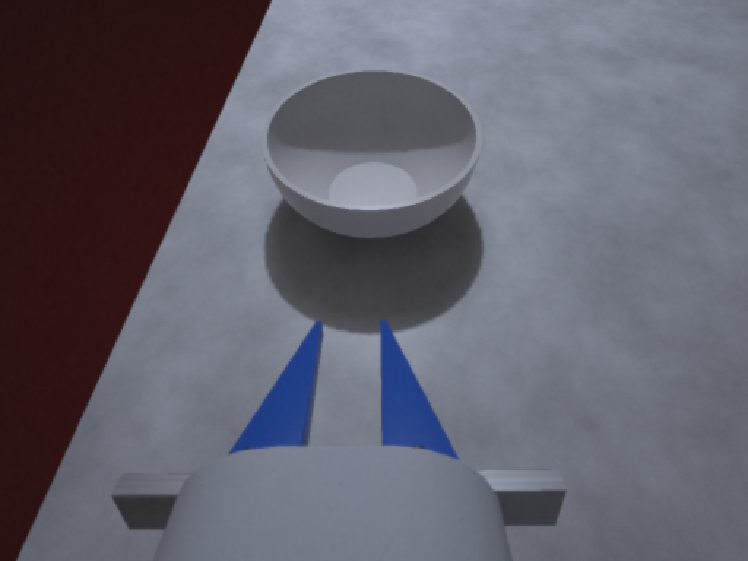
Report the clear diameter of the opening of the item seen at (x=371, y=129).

15 centimeters.

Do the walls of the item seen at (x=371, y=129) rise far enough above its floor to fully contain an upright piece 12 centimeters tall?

Nope.

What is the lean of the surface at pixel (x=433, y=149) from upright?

44 deg.

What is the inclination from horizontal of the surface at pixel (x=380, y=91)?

80 deg.

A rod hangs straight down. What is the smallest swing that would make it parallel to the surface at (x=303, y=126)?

22 deg.

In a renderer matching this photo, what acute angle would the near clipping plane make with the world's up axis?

55 deg.

